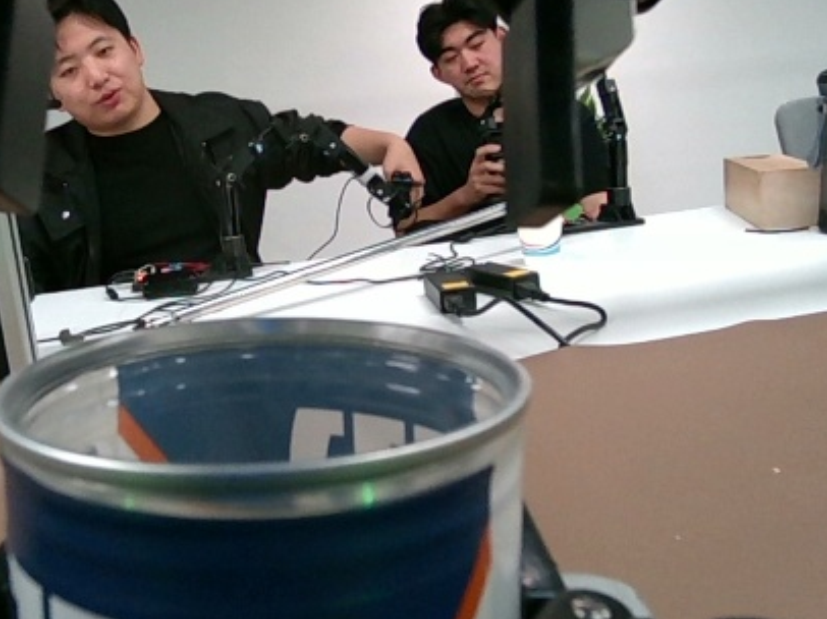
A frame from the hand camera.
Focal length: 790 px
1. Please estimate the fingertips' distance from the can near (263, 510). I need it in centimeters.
8.1 cm.
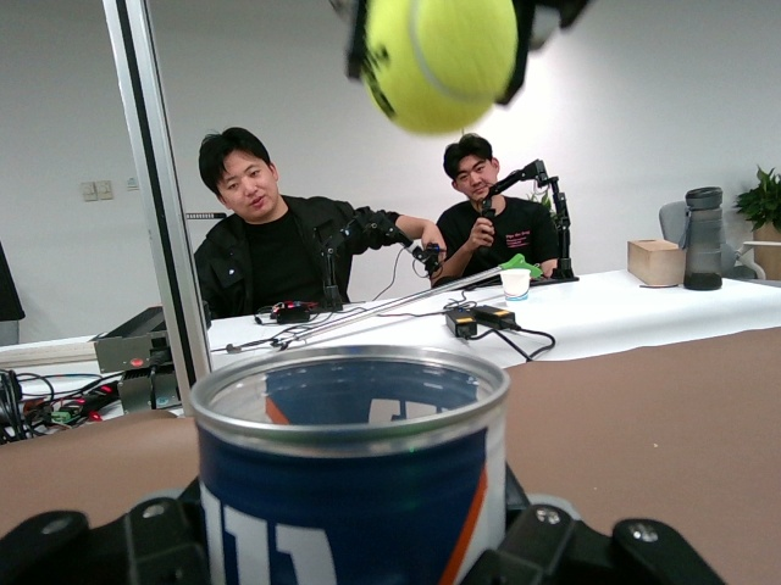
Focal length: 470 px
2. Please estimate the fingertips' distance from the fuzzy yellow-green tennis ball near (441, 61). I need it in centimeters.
19.7 cm.
